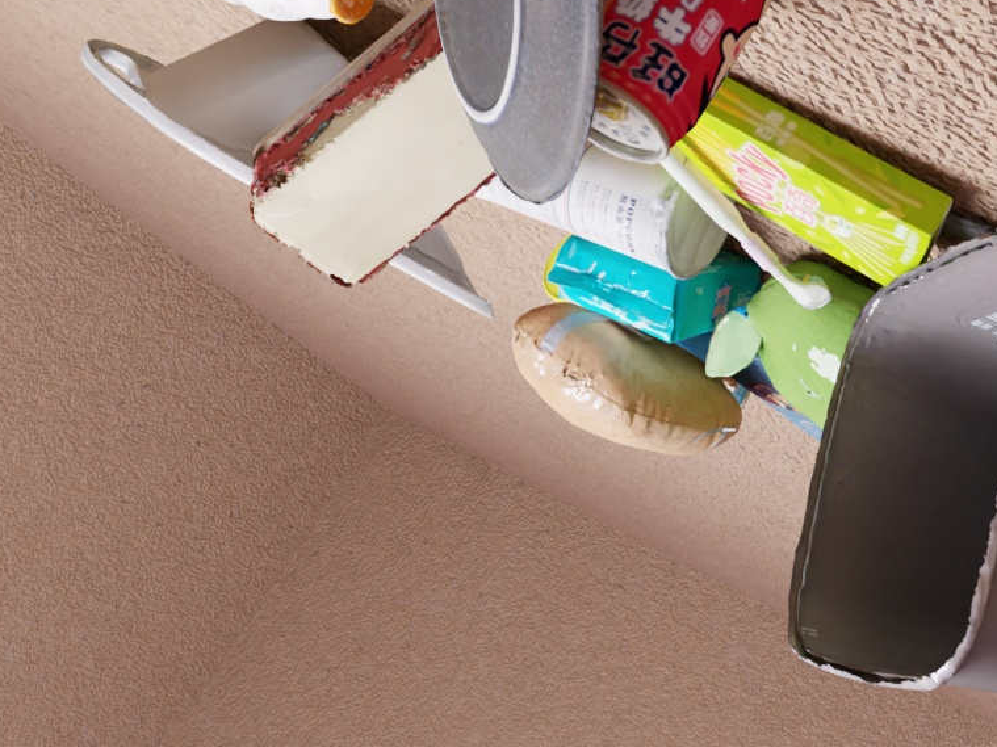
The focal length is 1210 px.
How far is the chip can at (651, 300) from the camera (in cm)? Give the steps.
Edge pixels: (543, 267), (757, 289)
True span across the view: about 17.3 cm
Span in pixels = sqrt((757 - 543)^2 + (289 - 267)^2) = 215 px
Distance from the camera = focal length * true span / span in pixels = 1210 * 17.3 / 215 = 97.4 cm
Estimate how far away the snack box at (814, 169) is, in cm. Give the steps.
Edge pixels: (696, 122), (929, 249)
True span across the view: about 13.7 cm
Span in pixels = sqrt((929 - 696)^2 + (249 - 122)^2) = 265 px
Distance from the camera = focal length * true span / span in pixels = 1210 * 13.7 / 265 = 62.6 cm
